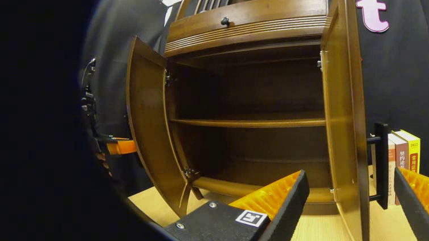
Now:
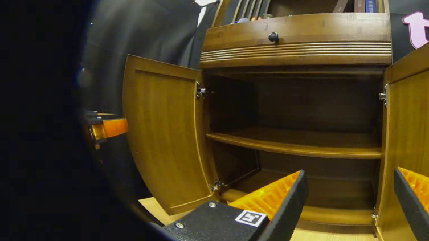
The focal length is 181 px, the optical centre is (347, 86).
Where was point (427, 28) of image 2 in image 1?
[380, 11]
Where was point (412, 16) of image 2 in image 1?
[366, 0]
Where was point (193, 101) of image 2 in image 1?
[163, 87]
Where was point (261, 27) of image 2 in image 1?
[216, 14]
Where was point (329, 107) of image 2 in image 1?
[286, 89]
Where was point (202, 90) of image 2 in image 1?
[167, 77]
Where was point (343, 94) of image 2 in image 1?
[298, 76]
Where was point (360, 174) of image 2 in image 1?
[325, 154]
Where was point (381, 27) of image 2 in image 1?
[320, 3]
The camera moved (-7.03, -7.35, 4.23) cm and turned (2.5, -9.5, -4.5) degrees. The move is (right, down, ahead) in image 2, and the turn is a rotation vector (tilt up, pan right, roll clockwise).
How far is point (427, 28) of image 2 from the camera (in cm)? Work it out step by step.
In image 1: (380, 11)
Lens distortion: too large to triangulate
Depth by eye ≈ 107.0 cm
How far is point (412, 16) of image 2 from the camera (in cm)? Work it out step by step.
In image 1: (366, 0)
Lens distortion: too large to triangulate
Depth by eye ≈ 107.8 cm
